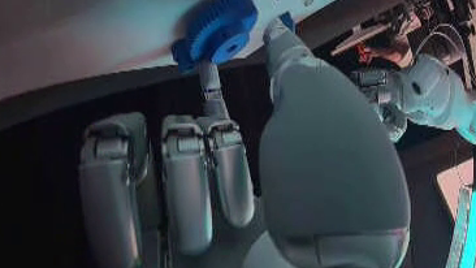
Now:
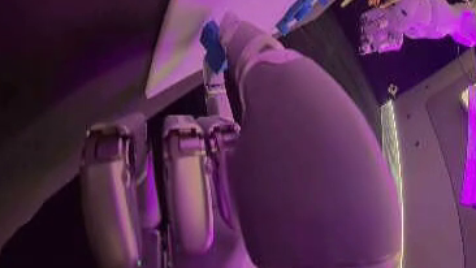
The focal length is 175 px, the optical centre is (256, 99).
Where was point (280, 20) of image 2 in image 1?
[173, 41]
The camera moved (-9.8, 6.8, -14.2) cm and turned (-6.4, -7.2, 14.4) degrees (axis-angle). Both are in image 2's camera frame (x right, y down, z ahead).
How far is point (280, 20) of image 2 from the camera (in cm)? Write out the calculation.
Match in image 1: (173, 41)
Lens distortion: too large to triangulate
Estimated depth: about 27.4 cm
